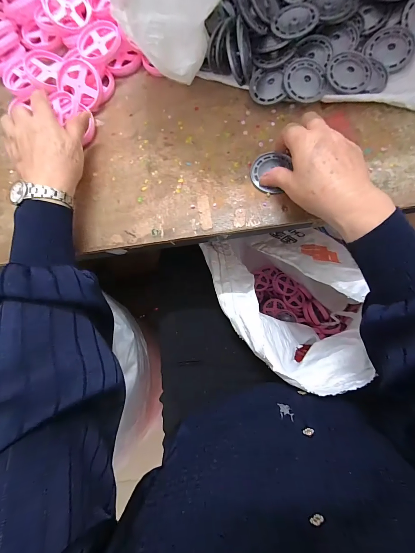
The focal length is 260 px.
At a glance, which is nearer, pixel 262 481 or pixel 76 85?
pixel 262 481

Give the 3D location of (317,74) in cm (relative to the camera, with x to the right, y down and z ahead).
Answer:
(14.3, -26.3, 34.4)

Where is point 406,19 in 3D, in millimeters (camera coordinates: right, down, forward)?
(263, -340, 349)

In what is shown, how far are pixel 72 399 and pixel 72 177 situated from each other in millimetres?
241

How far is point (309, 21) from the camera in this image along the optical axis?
1.103ft

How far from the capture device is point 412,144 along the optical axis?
1.089 feet

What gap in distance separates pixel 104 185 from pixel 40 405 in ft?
0.887

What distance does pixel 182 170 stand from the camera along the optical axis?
356mm

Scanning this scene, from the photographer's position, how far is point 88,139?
0.376 metres

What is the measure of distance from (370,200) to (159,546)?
0.328 metres

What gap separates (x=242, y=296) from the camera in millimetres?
419

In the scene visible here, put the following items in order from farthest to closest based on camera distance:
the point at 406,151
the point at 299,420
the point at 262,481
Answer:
the point at 406,151 → the point at 299,420 → the point at 262,481

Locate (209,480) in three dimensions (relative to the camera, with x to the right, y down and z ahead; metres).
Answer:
(0.002, 0.192, 0.248)

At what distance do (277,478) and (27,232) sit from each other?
346 mm

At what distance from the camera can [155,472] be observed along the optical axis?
0.870 feet

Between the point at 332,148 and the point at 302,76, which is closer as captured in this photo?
the point at 332,148

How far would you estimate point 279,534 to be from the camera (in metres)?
0.206

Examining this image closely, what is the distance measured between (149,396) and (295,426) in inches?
12.08

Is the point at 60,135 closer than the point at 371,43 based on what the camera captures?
Yes

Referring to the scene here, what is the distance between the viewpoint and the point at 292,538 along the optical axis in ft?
0.664

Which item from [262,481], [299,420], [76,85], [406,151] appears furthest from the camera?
[76,85]

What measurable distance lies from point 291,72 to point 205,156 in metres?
0.153

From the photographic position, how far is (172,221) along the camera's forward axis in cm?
33.7
